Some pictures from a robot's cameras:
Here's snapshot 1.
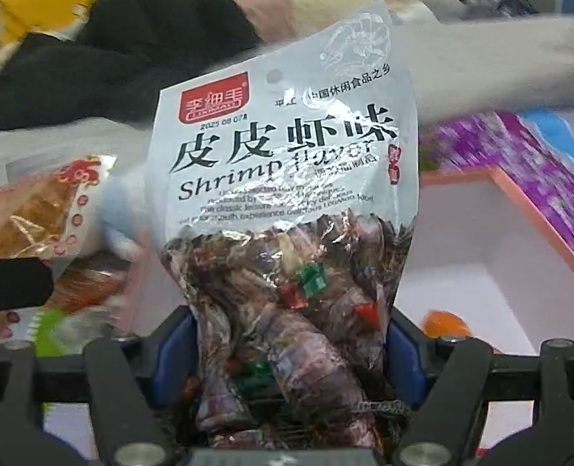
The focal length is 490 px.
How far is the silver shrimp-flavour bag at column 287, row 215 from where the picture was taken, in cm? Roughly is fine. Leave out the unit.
14
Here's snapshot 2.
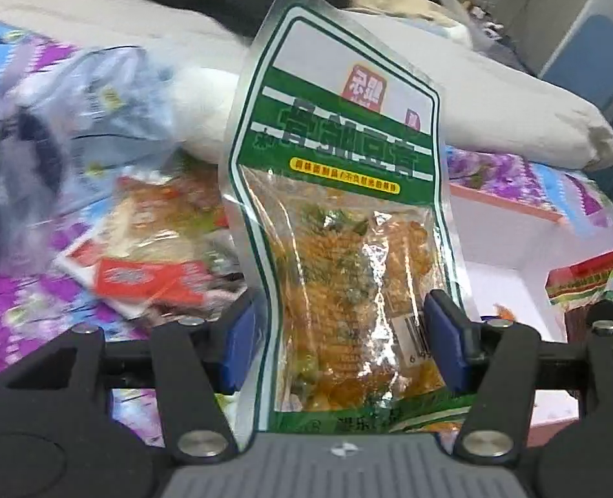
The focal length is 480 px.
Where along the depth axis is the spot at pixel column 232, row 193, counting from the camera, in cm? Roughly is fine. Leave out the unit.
14
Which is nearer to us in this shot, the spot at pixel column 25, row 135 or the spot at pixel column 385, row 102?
spot at pixel column 385, row 102
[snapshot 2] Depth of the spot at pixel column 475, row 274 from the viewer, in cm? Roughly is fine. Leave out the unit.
64
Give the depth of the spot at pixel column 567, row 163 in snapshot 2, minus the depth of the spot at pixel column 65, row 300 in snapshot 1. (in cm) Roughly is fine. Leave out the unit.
54
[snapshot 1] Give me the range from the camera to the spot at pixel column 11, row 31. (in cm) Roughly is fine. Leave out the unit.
153
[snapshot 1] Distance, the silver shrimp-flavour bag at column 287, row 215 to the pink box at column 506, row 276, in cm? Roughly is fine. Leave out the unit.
38
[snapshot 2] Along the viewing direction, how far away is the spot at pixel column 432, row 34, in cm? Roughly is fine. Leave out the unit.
107
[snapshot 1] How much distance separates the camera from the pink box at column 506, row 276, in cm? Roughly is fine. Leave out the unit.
44
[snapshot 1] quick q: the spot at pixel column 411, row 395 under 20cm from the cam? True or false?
True
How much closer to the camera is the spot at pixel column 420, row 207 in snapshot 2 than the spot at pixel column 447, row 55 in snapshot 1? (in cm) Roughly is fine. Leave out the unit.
64
